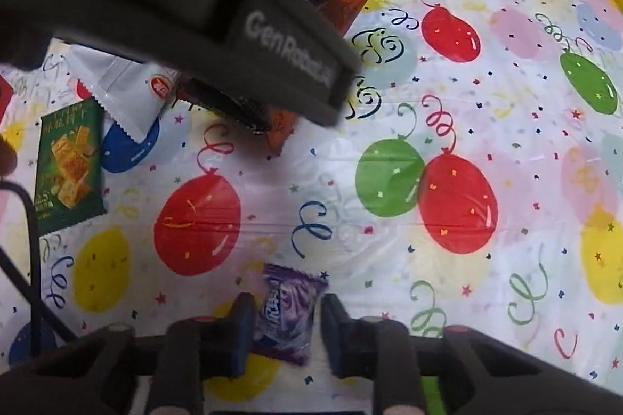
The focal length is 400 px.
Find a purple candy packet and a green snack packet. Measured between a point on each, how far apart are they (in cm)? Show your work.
Purple candy packet: pixel (286, 316), depth: about 16.6 cm
Green snack packet: pixel (71, 167), depth: about 20.4 cm
Gap across the image: about 14.3 cm
Depth gap = 20.4 - 16.6 = 3.8 cm
Straight-line distance = sqrt(gap across the image^2 + depth gap^2) = sqrt(14.3^2 + 3.8^2) = 14.8 cm
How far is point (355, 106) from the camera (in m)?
0.206
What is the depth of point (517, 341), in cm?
14.9
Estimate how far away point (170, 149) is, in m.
0.210
